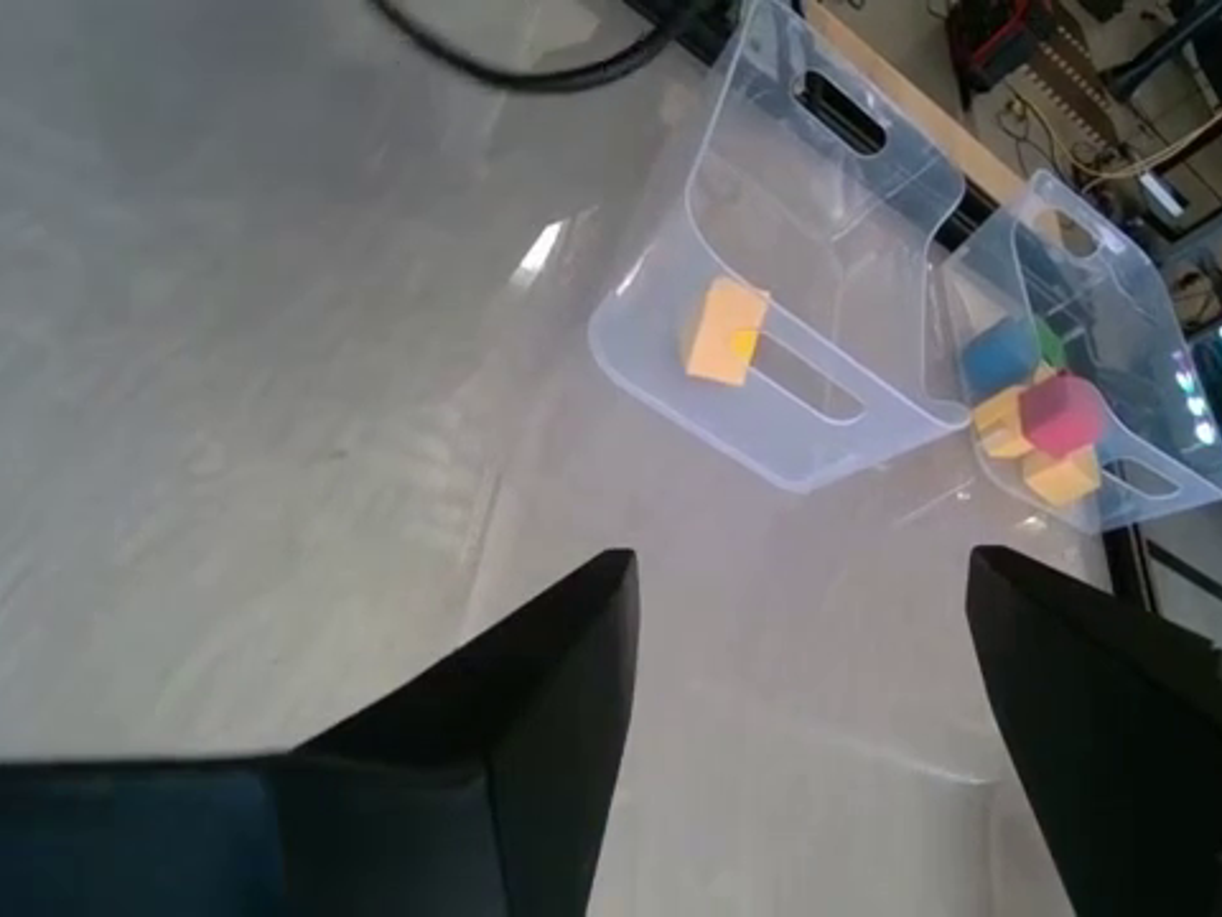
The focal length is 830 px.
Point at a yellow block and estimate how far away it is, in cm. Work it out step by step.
Pixel: (721, 332)
Opposite edges: (690, 320), (756, 340)
Span in pixels = sqrt((756 - 690)**2 + (340 - 320)**2) = 69 px
Real span ~ 2.5 cm
Distance = focal length * real span / span in pixels = 830 * 2.5 / 69 = 30.1 cm
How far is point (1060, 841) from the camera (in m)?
0.08
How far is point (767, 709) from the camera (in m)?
0.30
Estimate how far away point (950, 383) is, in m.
0.49
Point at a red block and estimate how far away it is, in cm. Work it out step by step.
Pixel: (1062, 406)
Opposite edges: (1025, 431), (1100, 399)
Span in pixels = sqrt((1100 - 1025)**2 + (431 - 399)**2) = 82 px
Real span ~ 4.0 cm
Distance = focal length * real span / span in pixels = 830 * 4.0 / 82 = 40.5 cm
